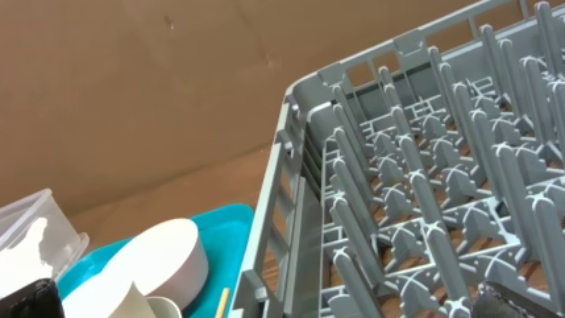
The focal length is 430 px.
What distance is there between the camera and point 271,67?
608 millimetres

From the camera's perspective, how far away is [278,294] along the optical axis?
289 millimetres

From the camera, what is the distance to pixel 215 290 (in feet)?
1.387

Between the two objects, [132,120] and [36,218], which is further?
[132,120]

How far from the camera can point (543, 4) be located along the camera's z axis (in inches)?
15.58

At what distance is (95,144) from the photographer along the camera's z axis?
0.729 m

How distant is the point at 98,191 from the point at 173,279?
1.541 ft

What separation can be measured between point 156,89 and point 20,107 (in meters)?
0.264

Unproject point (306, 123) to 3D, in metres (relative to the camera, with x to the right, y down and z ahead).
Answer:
(0.027, -0.042, 0.499)

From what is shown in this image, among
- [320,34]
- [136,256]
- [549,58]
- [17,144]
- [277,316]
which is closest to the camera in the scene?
[277,316]

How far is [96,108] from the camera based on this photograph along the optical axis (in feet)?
2.257

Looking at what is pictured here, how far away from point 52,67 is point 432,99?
1.864 feet

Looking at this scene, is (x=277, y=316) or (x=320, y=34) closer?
(x=277, y=316)

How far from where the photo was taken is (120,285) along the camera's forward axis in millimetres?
335

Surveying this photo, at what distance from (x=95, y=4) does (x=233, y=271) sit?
1.402 feet

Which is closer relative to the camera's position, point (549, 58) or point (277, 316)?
point (277, 316)

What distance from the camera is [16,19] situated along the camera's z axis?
622 mm

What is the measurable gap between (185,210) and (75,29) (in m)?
0.314

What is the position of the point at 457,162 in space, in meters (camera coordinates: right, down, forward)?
(0.157, 0.003, 0.389)

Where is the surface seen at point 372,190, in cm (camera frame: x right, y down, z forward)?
(9.0, 3.2, 44.0)

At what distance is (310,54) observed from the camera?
1.937 ft

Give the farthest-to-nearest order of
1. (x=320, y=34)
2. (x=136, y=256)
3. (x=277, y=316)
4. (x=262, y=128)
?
1. (x=262, y=128)
2. (x=320, y=34)
3. (x=136, y=256)
4. (x=277, y=316)

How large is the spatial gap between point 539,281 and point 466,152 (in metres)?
0.166
